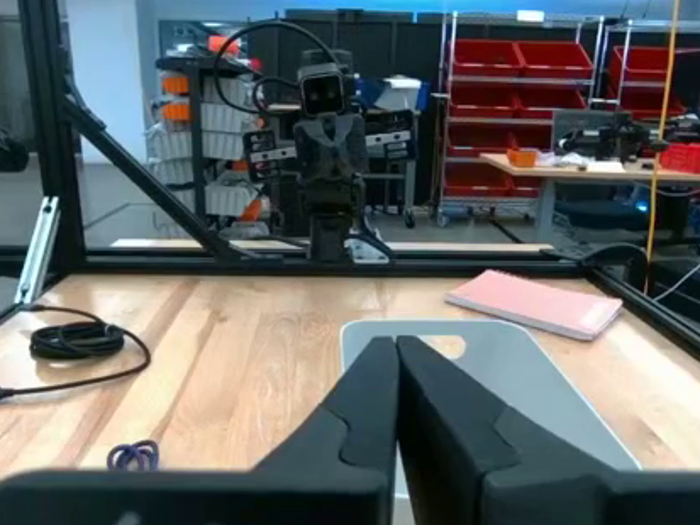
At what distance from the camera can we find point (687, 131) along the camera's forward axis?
2449mm

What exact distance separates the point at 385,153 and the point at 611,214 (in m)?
2.673

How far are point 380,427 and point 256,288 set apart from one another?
63.4 centimetres

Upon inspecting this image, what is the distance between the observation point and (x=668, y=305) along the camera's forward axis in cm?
273.3

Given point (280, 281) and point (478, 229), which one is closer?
point (280, 281)

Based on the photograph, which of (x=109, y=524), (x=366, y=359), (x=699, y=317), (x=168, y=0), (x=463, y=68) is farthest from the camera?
(x=168, y=0)

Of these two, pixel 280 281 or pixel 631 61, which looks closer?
pixel 280 281

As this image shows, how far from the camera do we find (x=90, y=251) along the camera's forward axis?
75.9 centimetres

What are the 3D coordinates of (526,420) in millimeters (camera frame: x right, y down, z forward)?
(22, 20, 70)

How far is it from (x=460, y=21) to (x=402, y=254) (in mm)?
3389

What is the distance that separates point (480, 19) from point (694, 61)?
1327 mm

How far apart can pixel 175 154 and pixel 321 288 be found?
2.013 m

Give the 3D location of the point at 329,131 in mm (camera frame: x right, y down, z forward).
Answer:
(-21, -134, 563)

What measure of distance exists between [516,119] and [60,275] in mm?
3457

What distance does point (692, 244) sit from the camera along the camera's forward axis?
3.291m

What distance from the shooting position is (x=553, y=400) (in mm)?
346

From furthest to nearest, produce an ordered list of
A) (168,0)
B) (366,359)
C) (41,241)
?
(168,0) → (41,241) → (366,359)

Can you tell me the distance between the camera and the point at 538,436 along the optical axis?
0.066 m

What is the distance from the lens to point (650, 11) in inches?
172.65

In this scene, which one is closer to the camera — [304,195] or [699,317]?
[304,195]

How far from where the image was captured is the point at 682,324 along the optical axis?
1.928ft

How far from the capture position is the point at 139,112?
4464 millimetres

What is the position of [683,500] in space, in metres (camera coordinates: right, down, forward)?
(0.021, 0.015, 0.035)
